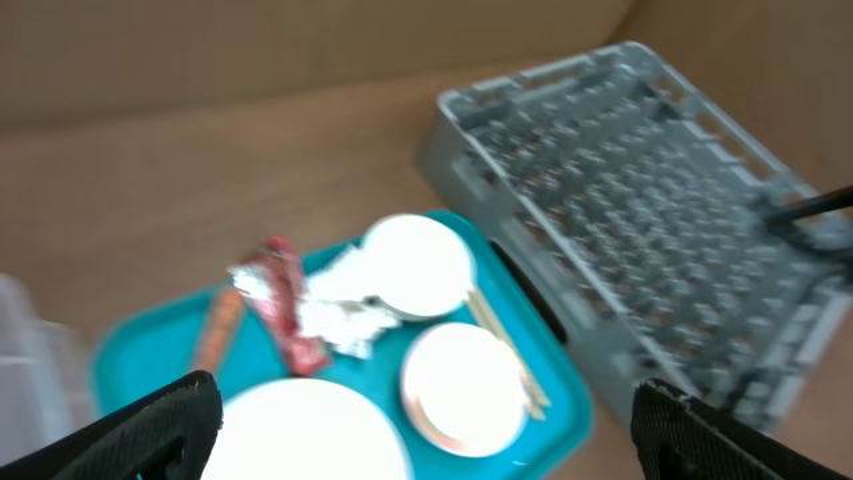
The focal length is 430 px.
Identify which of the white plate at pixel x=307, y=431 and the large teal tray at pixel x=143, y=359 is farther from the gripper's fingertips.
the large teal tray
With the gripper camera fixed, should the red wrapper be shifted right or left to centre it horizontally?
right
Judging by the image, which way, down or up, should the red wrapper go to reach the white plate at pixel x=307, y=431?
down
